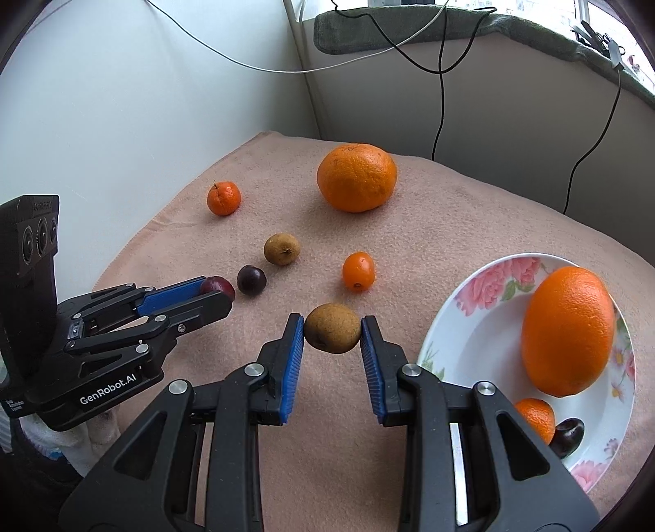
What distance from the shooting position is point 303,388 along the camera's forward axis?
0.469 ft

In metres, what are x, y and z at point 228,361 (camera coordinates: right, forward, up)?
(-0.073, 0.162, -0.075)

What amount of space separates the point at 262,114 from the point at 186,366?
0.40 metres

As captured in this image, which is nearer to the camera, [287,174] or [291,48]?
[287,174]

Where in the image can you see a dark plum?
(569, 436)

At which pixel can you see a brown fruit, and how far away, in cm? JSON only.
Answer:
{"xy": [333, 334], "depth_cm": 11.0}

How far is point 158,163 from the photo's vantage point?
0.27m

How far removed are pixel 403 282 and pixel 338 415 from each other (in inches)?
3.94

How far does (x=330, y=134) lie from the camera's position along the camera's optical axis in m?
0.49

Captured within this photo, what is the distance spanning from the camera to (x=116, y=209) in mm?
237

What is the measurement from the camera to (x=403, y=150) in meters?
0.41

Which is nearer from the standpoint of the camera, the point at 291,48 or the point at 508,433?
the point at 508,433

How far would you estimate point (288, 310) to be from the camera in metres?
0.18

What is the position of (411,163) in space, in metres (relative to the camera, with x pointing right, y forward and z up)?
(0.092, 0.257, 0.106)

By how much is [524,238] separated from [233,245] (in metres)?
0.27

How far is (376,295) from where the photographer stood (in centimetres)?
17.4

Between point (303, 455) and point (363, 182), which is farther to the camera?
point (363, 182)

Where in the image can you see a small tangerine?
(536, 420)

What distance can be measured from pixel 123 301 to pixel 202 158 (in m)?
0.27

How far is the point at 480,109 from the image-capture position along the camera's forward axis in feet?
0.86
